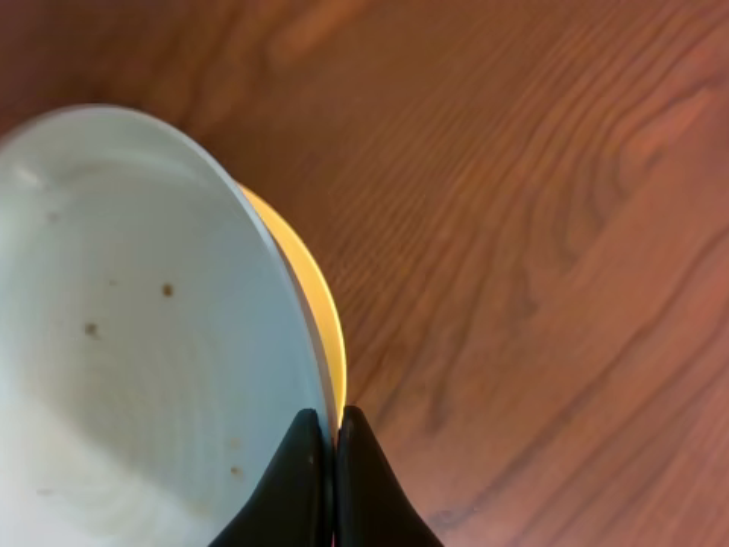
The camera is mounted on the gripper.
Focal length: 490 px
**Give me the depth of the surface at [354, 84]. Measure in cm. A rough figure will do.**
I'd say 26 cm.

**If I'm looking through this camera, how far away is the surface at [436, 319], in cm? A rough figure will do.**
The camera is 24 cm from the surface at [436, 319].

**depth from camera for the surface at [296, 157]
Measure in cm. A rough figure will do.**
The camera is 24 cm from the surface at [296, 157].

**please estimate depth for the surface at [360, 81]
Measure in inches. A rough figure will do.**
I'd say 10 in.

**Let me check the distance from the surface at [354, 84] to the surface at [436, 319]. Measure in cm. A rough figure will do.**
Close to 13 cm.

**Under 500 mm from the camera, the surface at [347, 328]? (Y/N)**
Y

